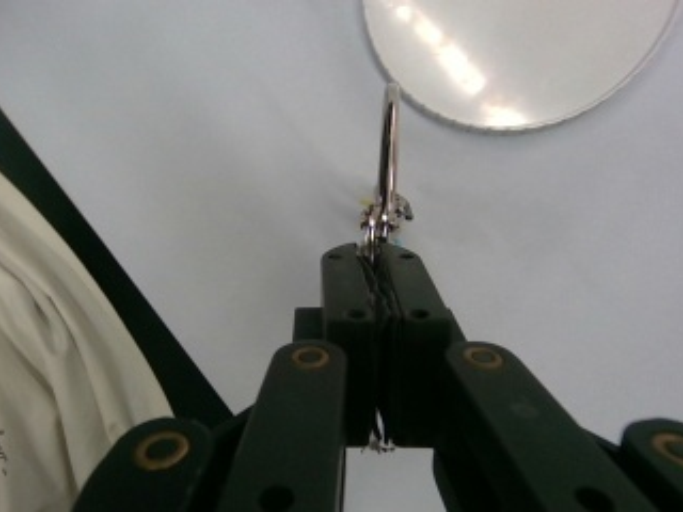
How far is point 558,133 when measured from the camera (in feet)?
0.897

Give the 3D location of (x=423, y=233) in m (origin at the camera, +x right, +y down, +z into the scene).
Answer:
(0.051, -0.014, 0.294)

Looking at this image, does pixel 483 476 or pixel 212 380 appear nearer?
pixel 483 476

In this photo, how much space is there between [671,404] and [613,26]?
219 mm

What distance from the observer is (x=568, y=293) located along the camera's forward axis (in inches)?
11.12

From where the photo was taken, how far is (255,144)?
1.008ft

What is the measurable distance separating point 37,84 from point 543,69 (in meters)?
0.344

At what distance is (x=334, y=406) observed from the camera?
61 millimetres

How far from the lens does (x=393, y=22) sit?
0.271 m

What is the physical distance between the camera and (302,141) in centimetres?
30.1

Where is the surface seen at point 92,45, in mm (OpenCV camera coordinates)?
(-176, -149, 320)

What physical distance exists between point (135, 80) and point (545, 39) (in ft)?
0.863

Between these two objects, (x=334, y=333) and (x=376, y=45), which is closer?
(x=334, y=333)

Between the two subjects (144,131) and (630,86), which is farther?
(144,131)

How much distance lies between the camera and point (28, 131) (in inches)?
13.28

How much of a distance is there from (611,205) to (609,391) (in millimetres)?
112

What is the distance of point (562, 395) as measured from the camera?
0.290 meters

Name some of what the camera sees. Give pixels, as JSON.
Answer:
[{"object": "key ring", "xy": [391, 146]}]
